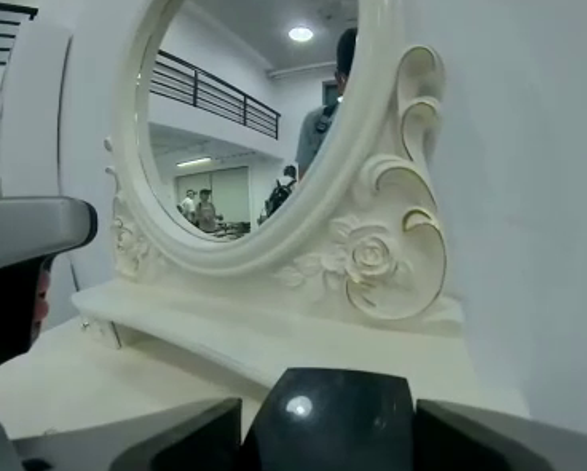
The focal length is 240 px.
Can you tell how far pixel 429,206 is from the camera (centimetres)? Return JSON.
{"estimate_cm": 22.5}

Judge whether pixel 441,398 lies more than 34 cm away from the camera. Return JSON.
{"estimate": false}

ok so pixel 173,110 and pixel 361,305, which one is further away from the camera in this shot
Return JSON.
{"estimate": "pixel 173,110"}

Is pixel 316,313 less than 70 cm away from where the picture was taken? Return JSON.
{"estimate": true}

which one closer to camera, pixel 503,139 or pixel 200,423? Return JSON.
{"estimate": "pixel 200,423"}

